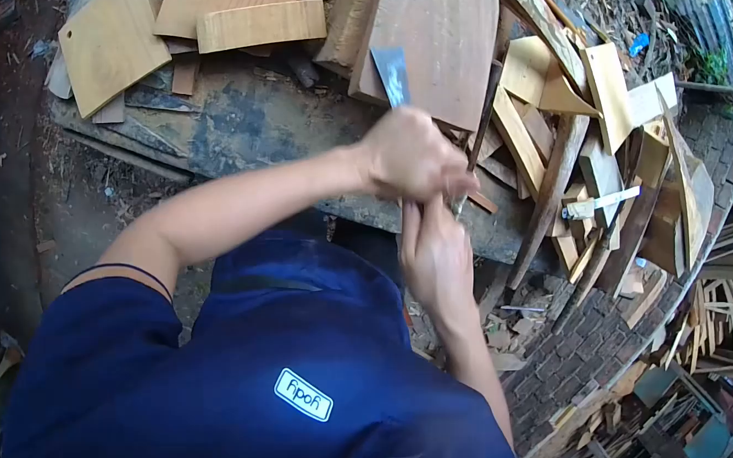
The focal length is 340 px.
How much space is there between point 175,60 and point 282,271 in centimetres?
38.6

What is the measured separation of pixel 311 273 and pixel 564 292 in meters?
2.074

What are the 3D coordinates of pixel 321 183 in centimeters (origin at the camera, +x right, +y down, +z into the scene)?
(-4.1, -4.1, 30.7)

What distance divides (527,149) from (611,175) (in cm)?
29.5

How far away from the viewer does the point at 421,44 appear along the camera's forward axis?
1.134ft

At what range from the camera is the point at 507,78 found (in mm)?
562

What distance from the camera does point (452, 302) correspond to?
0.316m

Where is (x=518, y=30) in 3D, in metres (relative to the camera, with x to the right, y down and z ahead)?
(0.329, -0.406, 0.569)

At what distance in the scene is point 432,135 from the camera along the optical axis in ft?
1.015

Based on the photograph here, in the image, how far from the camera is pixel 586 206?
611mm

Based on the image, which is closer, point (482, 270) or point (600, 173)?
point (600, 173)

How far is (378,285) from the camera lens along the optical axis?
1.328 ft

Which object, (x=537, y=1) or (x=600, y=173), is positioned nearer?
(x=537, y=1)

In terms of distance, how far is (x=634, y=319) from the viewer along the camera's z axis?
42.79 inches

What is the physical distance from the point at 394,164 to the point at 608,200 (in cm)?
63.7

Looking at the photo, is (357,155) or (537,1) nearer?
(357,155)

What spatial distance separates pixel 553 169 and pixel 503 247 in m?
0.239

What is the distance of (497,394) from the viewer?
0.331m

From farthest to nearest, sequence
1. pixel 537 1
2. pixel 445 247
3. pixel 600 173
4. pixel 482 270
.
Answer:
pixel 482 270 > pixel 600 173 > pixel 537 1 > pixel 445 247

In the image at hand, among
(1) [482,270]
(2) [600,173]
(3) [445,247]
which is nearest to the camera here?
(3) [445,247]

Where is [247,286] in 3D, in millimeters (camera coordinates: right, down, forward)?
(-131, 67, 359)

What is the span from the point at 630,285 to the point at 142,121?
1.420m

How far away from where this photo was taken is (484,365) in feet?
1.065
